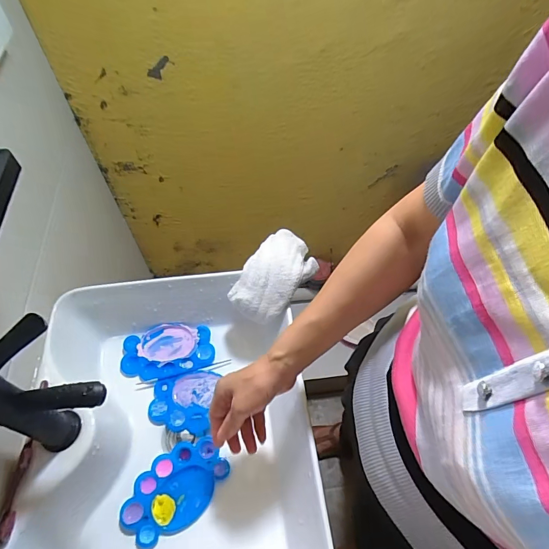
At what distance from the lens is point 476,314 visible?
25.8 cm

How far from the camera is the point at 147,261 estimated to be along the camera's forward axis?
1174 mm

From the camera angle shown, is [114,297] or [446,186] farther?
[114,297]

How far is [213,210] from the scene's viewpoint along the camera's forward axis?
1052mm

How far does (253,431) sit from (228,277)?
0.817 feet

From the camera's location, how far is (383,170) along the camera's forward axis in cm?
101.9

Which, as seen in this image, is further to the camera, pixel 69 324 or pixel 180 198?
pixel 180 198

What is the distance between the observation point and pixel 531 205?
0.766ft

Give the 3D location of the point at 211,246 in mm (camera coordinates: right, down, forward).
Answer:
(-198, -87, 1177)

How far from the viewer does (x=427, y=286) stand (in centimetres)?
30.0

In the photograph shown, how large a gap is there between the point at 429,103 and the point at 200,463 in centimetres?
88.8

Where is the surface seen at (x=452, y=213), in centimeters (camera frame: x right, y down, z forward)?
(14.2, -4.9, 30.0)

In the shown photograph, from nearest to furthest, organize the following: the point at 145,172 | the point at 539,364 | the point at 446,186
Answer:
the point at 539,364, the point at 446,186, the point at 145,172

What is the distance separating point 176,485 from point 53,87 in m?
0.729

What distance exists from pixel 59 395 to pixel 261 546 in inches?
13.14

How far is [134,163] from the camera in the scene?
88.1cm

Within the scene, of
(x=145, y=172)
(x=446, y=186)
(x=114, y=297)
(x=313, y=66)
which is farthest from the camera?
(x=145, y=172)

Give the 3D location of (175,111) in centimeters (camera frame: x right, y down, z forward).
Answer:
(-20.6, -33.8, 78.1)

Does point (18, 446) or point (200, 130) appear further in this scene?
point (200, 130)

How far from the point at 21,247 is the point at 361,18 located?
0.879 m

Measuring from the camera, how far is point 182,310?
26.02 inches

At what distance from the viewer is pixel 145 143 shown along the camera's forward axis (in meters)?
0.836

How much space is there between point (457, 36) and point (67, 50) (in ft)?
2.495
